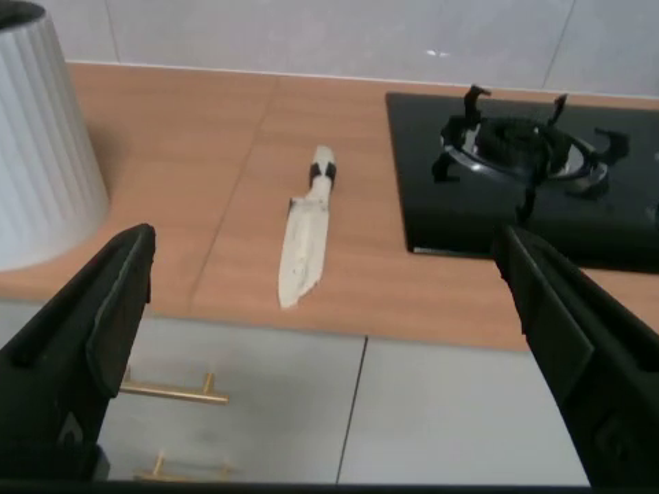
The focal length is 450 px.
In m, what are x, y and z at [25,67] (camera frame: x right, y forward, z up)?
(-0.231, 0.320, 0.136)

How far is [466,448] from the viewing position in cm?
56.2

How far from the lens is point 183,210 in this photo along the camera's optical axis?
1.562ft

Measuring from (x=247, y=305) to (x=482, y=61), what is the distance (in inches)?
26.99

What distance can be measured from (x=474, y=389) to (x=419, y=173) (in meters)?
0.26

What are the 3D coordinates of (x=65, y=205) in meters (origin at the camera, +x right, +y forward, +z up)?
(-0.242, 0.391, 0.038)

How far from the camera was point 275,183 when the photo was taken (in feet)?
1.75

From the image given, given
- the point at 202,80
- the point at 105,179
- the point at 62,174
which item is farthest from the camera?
the point at 202,80

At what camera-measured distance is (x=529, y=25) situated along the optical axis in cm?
79.0

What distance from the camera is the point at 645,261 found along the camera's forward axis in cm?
48.1

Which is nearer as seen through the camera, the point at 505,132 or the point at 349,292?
the point at 349,292

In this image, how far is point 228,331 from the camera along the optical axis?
41.0cm

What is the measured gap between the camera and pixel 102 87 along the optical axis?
2.328ft

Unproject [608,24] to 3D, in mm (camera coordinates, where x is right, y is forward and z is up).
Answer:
(468, 790, 376)

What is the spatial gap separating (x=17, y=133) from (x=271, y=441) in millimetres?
451

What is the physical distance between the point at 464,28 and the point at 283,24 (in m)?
0.32

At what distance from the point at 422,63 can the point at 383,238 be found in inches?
19.70

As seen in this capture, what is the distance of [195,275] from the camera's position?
0.40 meters

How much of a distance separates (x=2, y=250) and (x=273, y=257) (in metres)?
0.24

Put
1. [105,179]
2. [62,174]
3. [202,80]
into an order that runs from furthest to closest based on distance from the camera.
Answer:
[202,80] → [105,179] → [62,174]

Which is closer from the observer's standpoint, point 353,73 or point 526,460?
point 526,460

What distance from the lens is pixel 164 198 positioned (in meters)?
0.49

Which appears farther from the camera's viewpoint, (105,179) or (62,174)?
(105,179)
